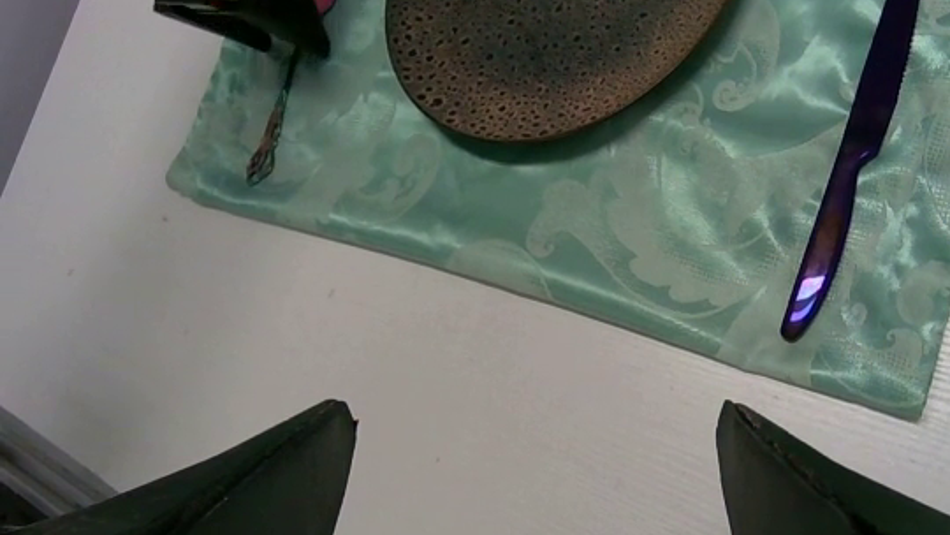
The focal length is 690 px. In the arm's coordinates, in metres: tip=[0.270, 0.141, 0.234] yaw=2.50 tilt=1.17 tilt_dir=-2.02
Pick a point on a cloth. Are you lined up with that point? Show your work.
Cloth: at (658, 224)
Going straight down, the gripper lands at: (729, 468)
Offset right in the image ≈ -0.031 m
Offset up in the image ≈ 0.132 m
Image right, in the arm's axes = (cos(yaw), sin(yaw)) = (cos(2.50), sin(2.50)) = (-0.801, 0.598)
Image up, in the arm's axes = (-sin(yaw), cos(yaw)) = (-0.598, -0.801)
Move = offset right × image right + offset up × image up = -0.031 × (-0.801, 0.598) + 0.132 × (-0.598, -0.801) = (-0.054, -0.124) m
Target = tip + move = (0.270, 0.141) + (-0.054, -0.124) = (0.216, 0.017) m
Length of the move = √((-0.054)² + (-0.124)²) = 0.135 m
Lined up (within 0.02 m)? 0.135 ≥ 0.02, so no
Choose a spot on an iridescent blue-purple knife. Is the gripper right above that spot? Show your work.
Iridescent blue-purple knife: at (882, 78)
Going straight down, the gripper lands at: (729, 468)
Offset right in the image ≈ 0.087 m
Offset up in the image ≈ 0.190 m
Image right, in the arm's axes = (cos(yaw), sin(yaw)) = (cos(2.50), sin(2.50)) = (-0.801, 0.598)
Image up, in the arm's axes = (-sin(yaw), cos(yaw)) = (-0.598, -0.801)
Move = offset right × image right + offset up × image up = 0.087 × (-0.801, 0.598) + 0.190 × (-0.598, -0.801) = (-0.183, -0.100) m
Target = tip + move = (0.270, 0.141) + (-0.183, -0.100) = (0.087, 0.041) m
Length of the move = √((-0.183)² + (-0.100)²) = 0.209 m
Lined up (within 0.02 m)? 0.209 ≥ 0.02, so no
